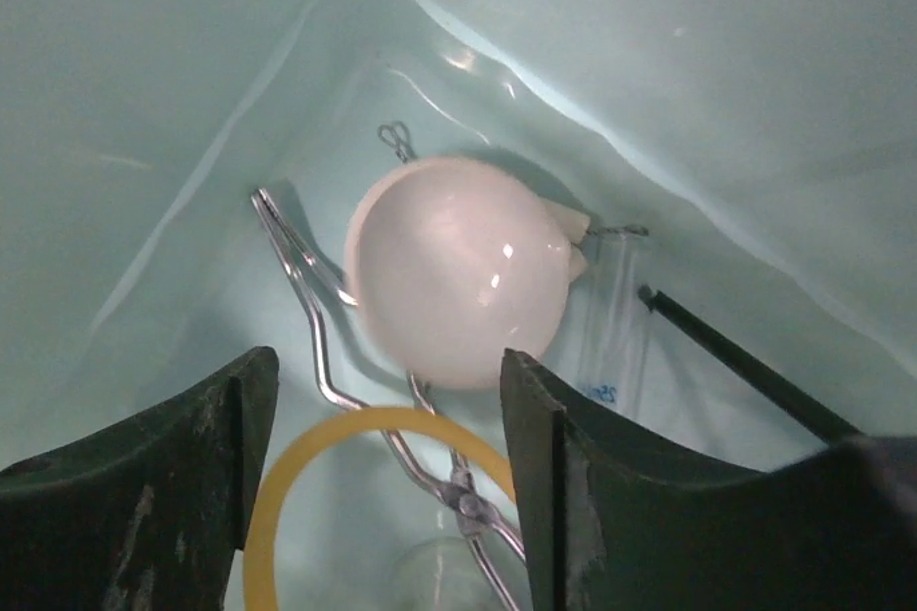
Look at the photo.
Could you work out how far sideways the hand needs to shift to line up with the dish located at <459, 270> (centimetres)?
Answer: right: 2 cm
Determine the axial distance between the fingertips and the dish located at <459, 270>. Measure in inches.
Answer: roughly 1 in
